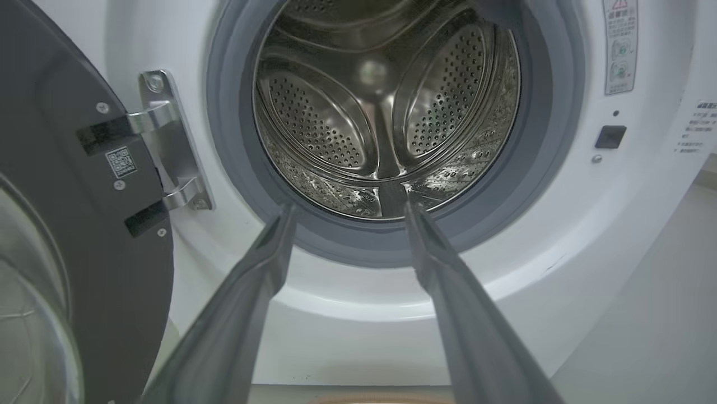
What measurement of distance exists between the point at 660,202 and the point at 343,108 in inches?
21.01

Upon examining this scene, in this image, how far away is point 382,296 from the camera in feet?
1.268

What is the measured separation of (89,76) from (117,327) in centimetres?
19.8

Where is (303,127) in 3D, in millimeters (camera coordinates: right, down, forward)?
(-121, -158, 653)

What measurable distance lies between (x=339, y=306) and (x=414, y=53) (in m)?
0.509

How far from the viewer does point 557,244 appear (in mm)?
319

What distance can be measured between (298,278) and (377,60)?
18.02 inches

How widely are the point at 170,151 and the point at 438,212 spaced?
32.0cm

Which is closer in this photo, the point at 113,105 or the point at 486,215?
the point at 113,105

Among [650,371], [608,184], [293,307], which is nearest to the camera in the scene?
[608,184]

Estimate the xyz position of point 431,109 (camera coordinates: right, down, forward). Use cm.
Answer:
(17.4, -19.7, 63.6)

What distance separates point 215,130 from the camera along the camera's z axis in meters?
0.265

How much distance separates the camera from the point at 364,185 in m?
0.705

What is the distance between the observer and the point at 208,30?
22.0cm

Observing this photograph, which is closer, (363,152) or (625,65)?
(625,65)

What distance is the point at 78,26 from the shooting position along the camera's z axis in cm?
20.3

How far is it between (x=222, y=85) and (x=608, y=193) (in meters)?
0.394

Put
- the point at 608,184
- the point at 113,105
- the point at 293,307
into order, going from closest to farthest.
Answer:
the point at 113,105 → the point at 608,184 → the point at 293,307

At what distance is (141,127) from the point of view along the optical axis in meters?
0.225

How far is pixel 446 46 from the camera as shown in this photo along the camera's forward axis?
1.871ft

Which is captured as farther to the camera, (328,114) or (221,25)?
(328,114)

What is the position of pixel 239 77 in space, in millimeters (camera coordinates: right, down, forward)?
(-100, -102, 239)

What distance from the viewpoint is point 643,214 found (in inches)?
10.98
